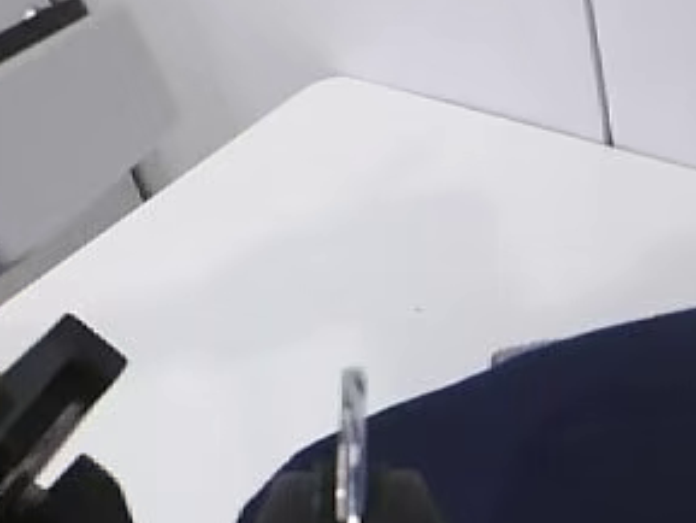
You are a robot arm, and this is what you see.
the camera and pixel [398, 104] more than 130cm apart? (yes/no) no
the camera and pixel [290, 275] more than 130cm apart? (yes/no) no
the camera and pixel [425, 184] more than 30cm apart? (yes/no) yes
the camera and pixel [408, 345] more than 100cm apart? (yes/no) no
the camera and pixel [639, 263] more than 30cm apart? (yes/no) yes
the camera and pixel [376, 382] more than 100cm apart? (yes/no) no
